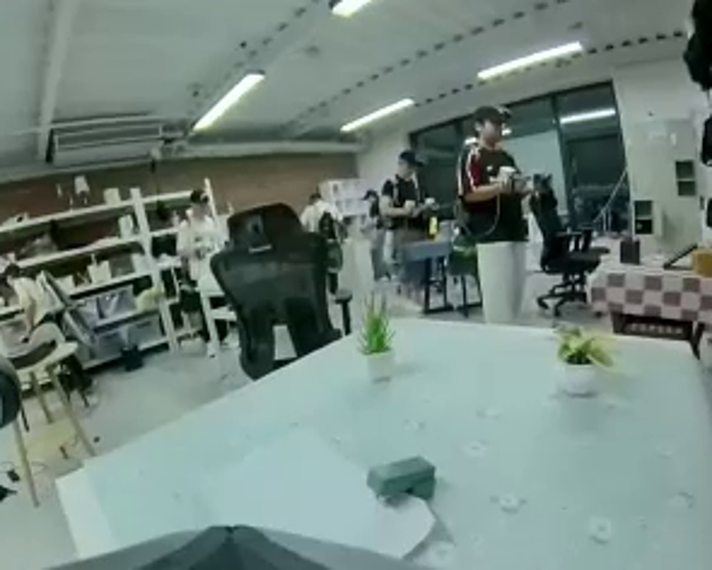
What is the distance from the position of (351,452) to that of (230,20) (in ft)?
11.526

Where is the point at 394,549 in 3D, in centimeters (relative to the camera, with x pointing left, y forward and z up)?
(-4.3, 24.5, -19.9)

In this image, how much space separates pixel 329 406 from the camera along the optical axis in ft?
1.642

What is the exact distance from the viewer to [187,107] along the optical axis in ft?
13.419

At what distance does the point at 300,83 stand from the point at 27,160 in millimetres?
3559

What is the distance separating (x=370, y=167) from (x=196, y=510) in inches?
255.09

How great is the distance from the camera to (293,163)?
227.60 inches

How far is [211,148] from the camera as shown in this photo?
4697mm

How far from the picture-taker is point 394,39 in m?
3.860

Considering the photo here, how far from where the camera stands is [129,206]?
370.1cm

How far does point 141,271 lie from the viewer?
12.335 feet

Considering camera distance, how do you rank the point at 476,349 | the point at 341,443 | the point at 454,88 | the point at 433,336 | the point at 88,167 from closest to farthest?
the point at 341,443
the point at 476,349
the point at 433,336
the point at 88,167
the point at 454,88

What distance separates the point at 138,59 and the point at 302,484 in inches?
148.35

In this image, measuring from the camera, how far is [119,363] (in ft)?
11.178

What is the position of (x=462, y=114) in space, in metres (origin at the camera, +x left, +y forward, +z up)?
(-1.716, 5.738, 2.604)

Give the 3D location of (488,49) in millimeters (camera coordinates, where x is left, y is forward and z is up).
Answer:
(-1762, 4364, 2866)

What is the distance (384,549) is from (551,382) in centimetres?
36.2

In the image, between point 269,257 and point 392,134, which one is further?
point 392,134

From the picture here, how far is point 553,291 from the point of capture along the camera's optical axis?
12.808 feet

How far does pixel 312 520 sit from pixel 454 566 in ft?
0.411

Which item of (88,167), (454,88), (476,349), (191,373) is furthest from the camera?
(454,88)

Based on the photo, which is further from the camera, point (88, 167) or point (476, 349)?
point (88, 167)

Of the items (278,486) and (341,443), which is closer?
(278,486)
